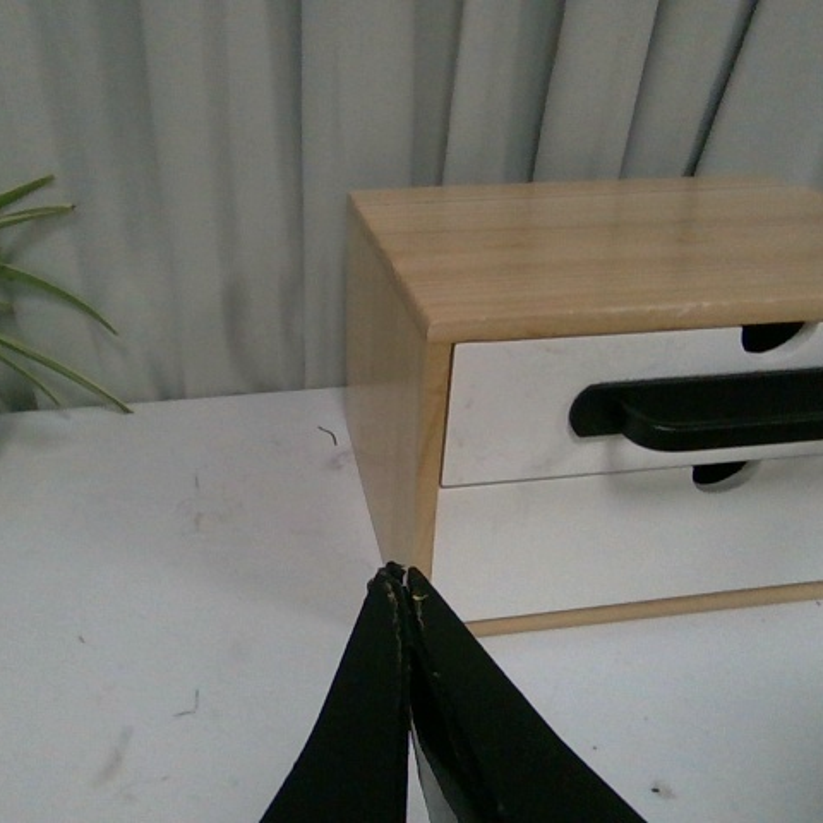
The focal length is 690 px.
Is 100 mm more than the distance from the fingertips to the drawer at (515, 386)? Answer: no
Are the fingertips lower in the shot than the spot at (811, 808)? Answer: no
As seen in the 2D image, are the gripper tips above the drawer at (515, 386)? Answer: no
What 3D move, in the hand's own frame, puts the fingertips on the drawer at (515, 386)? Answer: 83 mm right, 75 mm down and 206 mm forward
